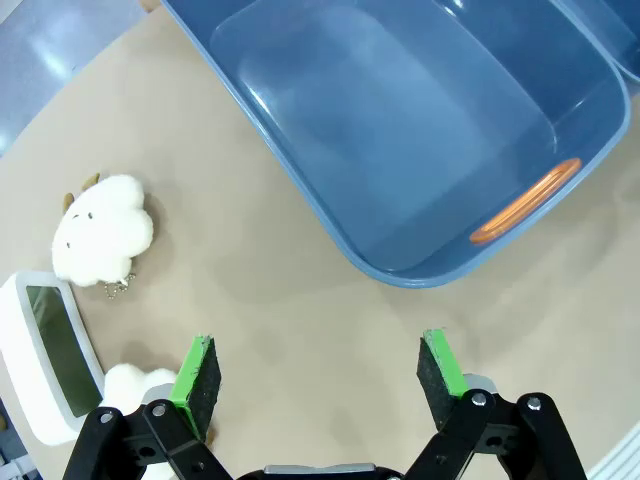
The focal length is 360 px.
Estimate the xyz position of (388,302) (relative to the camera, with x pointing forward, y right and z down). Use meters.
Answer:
(0.243, 0.047, 0.039)

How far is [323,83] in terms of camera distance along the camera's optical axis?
26.4 centimetres

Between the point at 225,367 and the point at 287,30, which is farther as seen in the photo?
the point at 287,30

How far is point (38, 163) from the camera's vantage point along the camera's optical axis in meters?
0.293

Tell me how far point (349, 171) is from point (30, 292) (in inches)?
10.38

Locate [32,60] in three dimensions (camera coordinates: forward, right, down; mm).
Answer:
(1146, -1350, -869)

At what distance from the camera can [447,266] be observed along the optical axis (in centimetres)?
16.1

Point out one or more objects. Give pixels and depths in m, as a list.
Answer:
- basket [400, 131]: 0.253 m
- digital clock [44, 361]: 0.198 m

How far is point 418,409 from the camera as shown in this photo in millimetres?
232

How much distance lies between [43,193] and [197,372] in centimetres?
30.7

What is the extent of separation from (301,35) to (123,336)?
0.291 meters

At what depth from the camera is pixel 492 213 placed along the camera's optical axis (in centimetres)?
23.4

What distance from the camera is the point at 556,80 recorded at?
0.210 m

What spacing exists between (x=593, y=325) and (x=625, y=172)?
13.7 cm

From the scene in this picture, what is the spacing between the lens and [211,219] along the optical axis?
26.3 cm

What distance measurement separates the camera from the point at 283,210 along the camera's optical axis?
257 millimetres

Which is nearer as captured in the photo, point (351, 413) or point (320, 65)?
point (351, 413)
